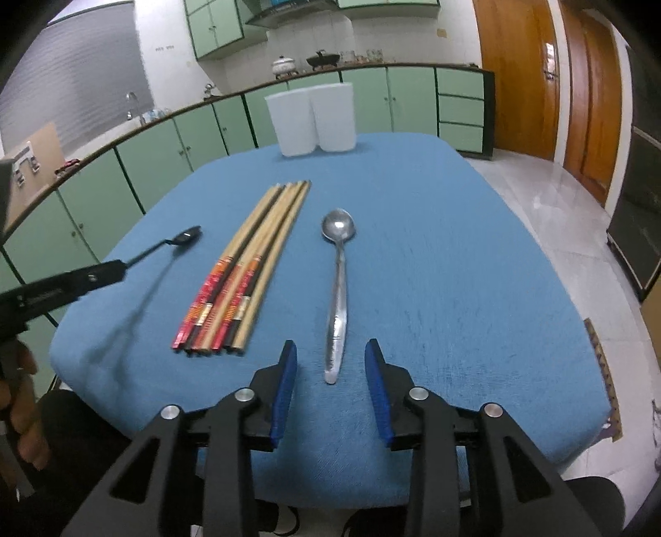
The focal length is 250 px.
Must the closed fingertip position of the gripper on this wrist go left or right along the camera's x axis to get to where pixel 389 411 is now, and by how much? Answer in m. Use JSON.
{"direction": "right", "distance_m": 0.018}

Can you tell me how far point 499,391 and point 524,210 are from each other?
1.47 meters

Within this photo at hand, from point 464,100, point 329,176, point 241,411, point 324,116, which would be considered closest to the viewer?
point 241,411

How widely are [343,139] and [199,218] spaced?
0.27m

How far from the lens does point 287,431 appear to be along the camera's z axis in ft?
0.35

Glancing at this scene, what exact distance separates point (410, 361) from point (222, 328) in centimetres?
11.7

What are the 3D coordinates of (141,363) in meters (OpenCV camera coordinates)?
(-0.142, 0.062, 0.143)

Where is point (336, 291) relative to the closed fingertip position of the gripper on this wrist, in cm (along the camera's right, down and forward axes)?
(0.3, -3.0, 3.1)

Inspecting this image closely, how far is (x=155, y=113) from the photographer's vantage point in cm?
143.6

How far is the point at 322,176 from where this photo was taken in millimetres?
322

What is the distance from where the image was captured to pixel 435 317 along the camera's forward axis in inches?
5.52

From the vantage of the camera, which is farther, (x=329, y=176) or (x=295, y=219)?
(x=329, y=176)

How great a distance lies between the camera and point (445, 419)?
63mm

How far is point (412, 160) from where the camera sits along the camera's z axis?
1.086ft

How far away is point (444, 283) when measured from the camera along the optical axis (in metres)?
0.16

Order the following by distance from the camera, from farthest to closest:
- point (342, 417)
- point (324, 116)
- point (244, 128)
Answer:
point (244, 128), point (324, 116), point (342, 417)

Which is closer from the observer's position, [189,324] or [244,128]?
[189,324]

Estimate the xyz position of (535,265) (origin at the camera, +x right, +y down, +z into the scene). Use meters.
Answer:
(0.164, -0.013, 0.154)

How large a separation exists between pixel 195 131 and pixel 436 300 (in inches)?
79.49

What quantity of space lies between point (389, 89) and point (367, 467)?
2.13 m

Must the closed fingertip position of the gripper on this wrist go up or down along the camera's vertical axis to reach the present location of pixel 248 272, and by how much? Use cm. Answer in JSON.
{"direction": "up", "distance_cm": 4.3}

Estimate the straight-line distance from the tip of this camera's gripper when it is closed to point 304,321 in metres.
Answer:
0.03

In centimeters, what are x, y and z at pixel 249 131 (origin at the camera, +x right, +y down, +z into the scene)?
(-77.8, -143.1, 201.9)

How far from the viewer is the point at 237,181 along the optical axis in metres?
0.38

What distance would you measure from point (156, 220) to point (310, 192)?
274mm

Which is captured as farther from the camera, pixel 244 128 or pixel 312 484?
pixel 244 128

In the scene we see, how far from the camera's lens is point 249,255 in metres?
0.21
